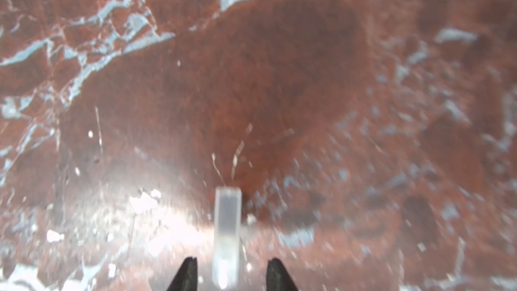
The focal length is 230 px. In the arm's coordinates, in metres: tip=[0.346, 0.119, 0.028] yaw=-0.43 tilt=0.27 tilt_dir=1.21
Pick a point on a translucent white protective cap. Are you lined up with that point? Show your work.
Translucent white protective cap: pixel (227, 195)
Where the gripper would land: (231, 245)
Error right in the image ≈ -0.002 m
Error up in the image ≈ 0.022 m
Image right, in the arm's axes = (cos(yaw), sin(yaw)) = (cos(-0.43), sin(-0.43)) = (0.909, -0.417)
Image up, in the arm's axes = (-sin(yaw), cos(yaw)) = (0.417, 0.909)
Move = error right × image right + error up × image up = -0.002 × (0.909, -0.417) + 0.022 × (0.417, 0.909) = (0.007, 0.021) m
Target = tip + move = (0.346, 0.119) + (0.007, 0.021) = (0.353, 0.140) m
Distance to move = √(0.007² + 0.021²) = 0.022 m
Lined up (within 0.02 m)? 0.022 ≥ 0.02, so no
